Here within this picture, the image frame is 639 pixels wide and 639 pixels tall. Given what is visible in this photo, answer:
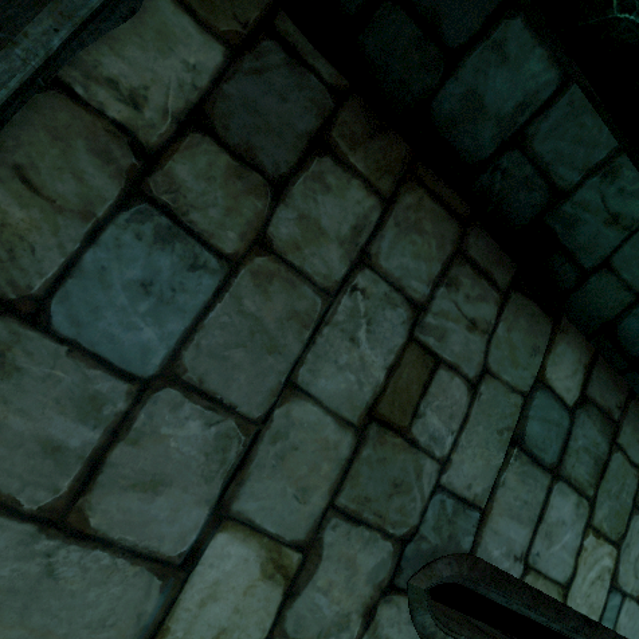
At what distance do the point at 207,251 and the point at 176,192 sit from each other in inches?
7.0

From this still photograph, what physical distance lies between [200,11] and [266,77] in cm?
24

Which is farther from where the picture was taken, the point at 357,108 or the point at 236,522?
the point at 357,108

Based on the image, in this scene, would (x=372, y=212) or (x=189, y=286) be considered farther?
(x=372, y=212)

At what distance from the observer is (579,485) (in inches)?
75.1

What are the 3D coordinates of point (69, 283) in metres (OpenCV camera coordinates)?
(-0.62, -0.08, 1.15)

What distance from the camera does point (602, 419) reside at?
6.62 ft

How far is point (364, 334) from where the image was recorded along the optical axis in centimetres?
149

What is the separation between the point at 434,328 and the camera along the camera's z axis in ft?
5.37

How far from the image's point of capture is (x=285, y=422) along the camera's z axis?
1.34 meters

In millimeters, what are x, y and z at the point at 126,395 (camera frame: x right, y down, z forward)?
(-508, 207, 1171)

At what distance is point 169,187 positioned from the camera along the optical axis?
1282mm

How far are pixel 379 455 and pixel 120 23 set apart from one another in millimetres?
1484

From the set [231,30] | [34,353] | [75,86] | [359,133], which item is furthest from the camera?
[359,133]

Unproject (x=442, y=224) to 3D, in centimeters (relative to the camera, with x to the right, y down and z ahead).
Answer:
(49, -36, 170)

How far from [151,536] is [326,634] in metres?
0.67

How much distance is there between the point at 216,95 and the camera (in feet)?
4.51

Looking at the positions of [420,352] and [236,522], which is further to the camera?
[420,352]

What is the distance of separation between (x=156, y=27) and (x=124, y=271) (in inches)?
27.6

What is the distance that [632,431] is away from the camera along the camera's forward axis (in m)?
2.12

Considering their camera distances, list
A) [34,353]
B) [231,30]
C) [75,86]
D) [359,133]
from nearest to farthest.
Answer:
[34,353]
[75,86]
[231,30]
[359,133]

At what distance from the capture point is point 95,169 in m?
1.21

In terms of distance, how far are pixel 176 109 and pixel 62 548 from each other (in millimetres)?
1215
